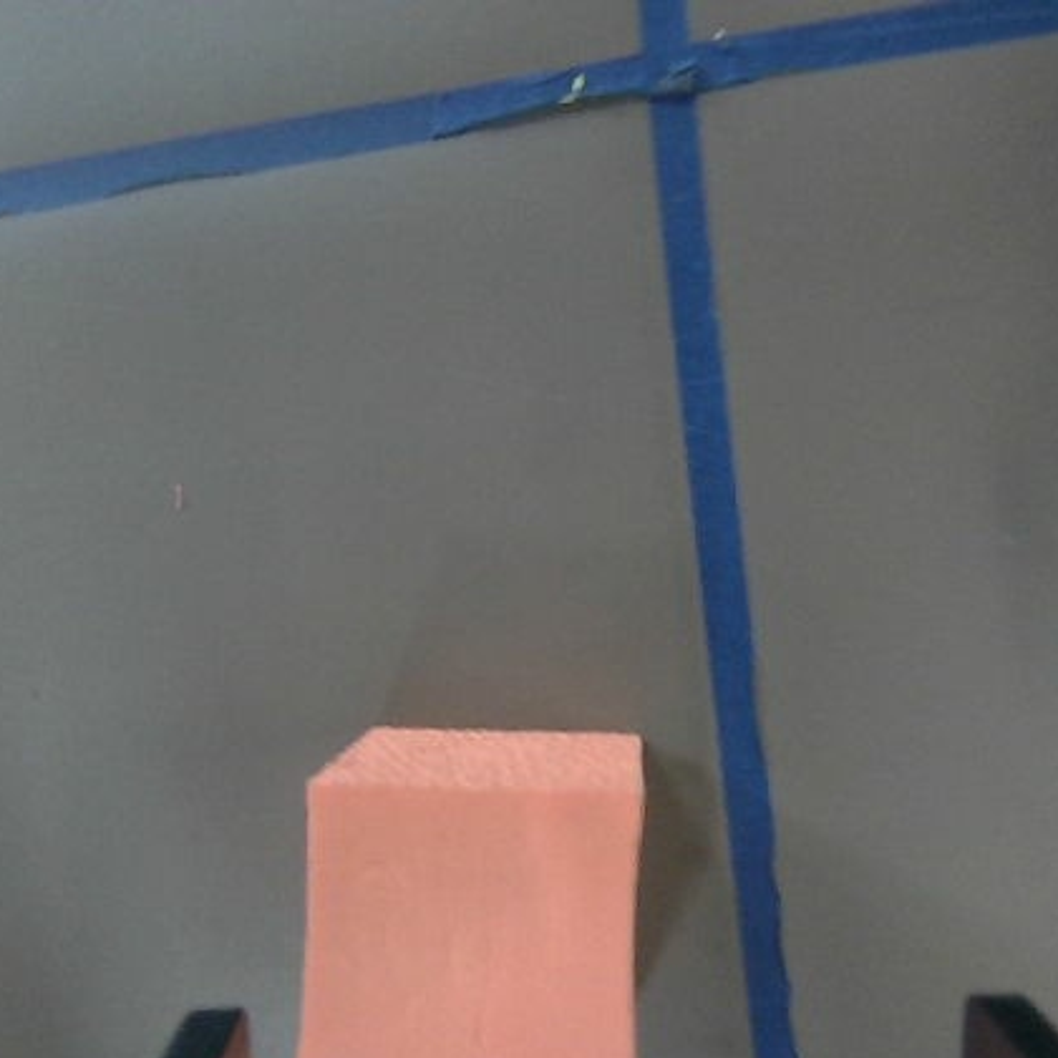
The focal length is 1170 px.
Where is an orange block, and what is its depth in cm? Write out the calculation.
Pixel: (474, 855)
Opposite edges: (308, 932), (631, 940)
Span in pixels = sqrt((631 - 308)^2 + (940 - 932)^2) = 323 px
Real span: about 5.5 cm
Depth = focal length * real span / span in pixels = 1170 * 5.5 / 323 = 19.9 cm
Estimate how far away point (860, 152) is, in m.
0.241
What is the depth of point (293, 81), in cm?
24.9
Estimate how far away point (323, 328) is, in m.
0.253
